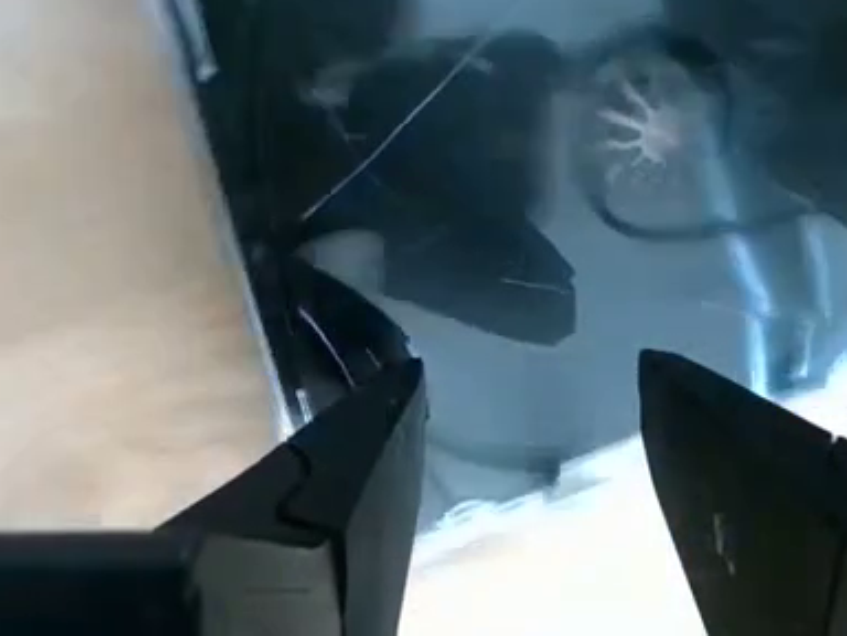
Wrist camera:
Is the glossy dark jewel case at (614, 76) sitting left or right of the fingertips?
Right
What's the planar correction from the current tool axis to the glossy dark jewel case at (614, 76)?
0.012 metres right, 0.043 metres up
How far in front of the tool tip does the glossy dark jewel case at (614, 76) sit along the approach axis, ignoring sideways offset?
0.011 metres
